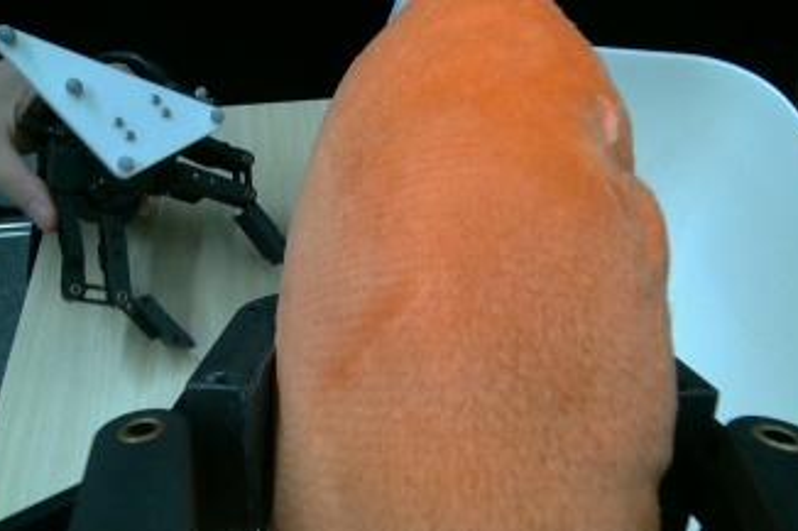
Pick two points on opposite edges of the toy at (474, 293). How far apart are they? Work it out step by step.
Actual size ≈ 5.2 cm
Opposite edges: (282, 293), (667, 293)
Size in pixels = 667 − 282 = 385 px
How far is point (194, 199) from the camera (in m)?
0.333
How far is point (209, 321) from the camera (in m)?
0.330
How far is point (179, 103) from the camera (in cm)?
24.8
